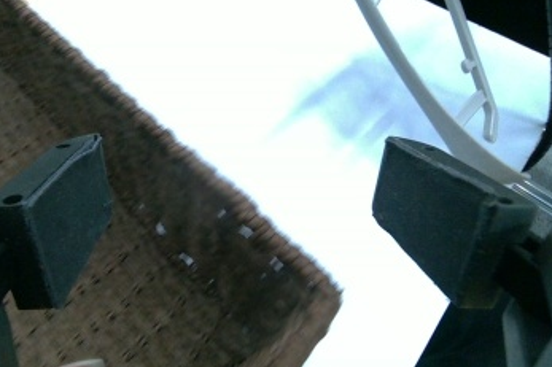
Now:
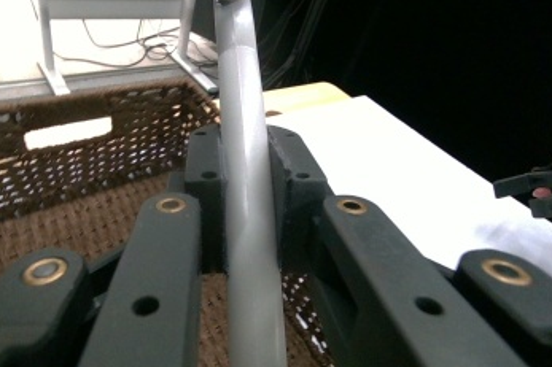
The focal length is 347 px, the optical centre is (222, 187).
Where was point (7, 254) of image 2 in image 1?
out of view
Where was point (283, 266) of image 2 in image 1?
on the gripper
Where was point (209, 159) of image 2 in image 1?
on the gripper
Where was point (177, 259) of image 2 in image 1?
on the gripper
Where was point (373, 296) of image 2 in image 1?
on the gripper
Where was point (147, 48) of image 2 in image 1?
out of view
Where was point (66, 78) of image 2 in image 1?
out of view
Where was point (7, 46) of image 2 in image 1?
out of view
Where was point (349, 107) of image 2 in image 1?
out of view
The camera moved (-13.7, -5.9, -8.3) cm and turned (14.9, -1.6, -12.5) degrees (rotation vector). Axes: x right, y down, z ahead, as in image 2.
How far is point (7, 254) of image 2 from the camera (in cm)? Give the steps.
In image 1: out of view, so can't triangulate
Depth ≈ 31.4 cm
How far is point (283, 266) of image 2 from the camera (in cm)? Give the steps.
In image 1: it moves with the camera, so can't triangulate
Depth ≈ 9.6 cm
